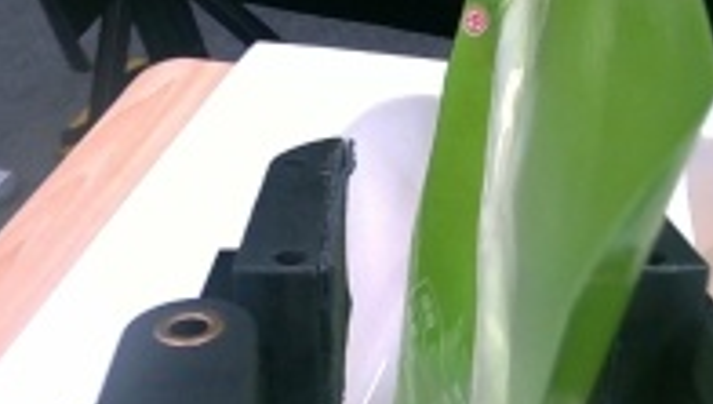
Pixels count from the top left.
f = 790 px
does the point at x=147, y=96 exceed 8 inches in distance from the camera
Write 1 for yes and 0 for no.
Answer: 1
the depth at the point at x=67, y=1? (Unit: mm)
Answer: 1397
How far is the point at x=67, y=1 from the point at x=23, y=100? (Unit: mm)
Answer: 447
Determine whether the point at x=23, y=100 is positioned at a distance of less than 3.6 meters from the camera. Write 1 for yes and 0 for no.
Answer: 1
